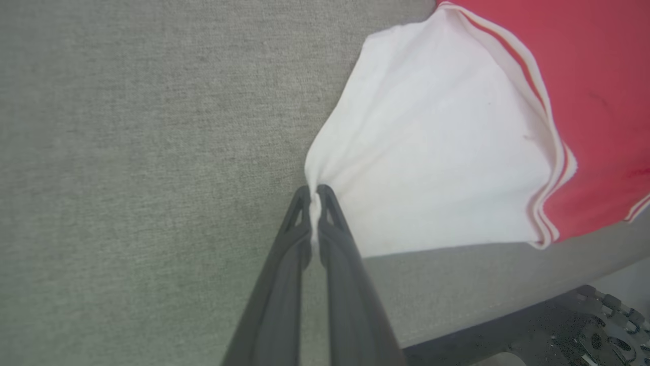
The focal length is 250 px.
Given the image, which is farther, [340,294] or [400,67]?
[400,67]

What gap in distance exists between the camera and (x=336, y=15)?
0.155m

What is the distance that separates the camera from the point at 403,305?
0.143 meters

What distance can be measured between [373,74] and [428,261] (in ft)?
0.380

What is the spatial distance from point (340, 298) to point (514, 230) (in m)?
0.157

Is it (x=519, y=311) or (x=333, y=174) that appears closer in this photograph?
(x=333, y=174)

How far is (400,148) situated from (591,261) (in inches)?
6.87

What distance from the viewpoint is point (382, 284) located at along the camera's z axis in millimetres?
140

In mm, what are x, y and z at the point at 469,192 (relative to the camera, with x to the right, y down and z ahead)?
(90, 11, 152)

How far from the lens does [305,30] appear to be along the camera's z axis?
0.490ft

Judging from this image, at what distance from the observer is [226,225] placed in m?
0.126

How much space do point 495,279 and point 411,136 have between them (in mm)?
107

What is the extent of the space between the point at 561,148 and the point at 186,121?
0.804 ft

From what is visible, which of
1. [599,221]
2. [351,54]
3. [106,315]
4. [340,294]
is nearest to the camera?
[340,294]

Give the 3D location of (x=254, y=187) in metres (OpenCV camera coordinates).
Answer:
(-0.036, 0.006, 0.130)

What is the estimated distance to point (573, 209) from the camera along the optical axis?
0.561 ft

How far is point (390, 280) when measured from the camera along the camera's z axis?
14.2 cm

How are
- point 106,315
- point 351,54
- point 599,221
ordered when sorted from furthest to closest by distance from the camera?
point 599,221, point 351,54, point 106,315

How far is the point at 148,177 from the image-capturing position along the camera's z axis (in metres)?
0.122

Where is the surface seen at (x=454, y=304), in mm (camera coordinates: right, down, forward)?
(79, 79, 149)

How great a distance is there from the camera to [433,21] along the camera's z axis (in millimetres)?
165

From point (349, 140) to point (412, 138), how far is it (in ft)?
0.131
